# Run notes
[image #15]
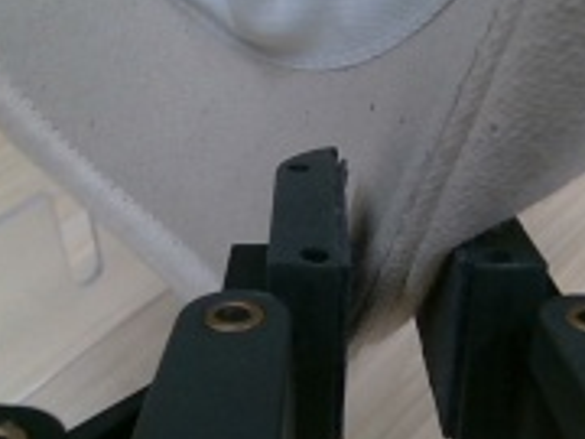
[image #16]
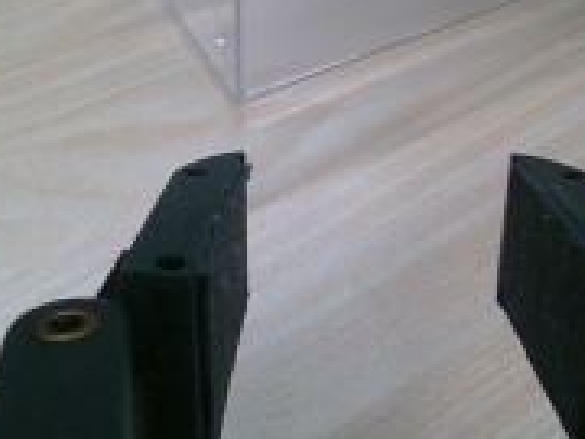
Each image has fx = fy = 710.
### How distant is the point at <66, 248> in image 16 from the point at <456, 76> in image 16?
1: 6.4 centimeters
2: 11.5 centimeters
2

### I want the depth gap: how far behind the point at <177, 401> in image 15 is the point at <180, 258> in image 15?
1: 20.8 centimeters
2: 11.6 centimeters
2

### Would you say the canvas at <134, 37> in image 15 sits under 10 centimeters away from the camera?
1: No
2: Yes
1

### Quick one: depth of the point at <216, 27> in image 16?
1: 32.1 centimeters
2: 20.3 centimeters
2

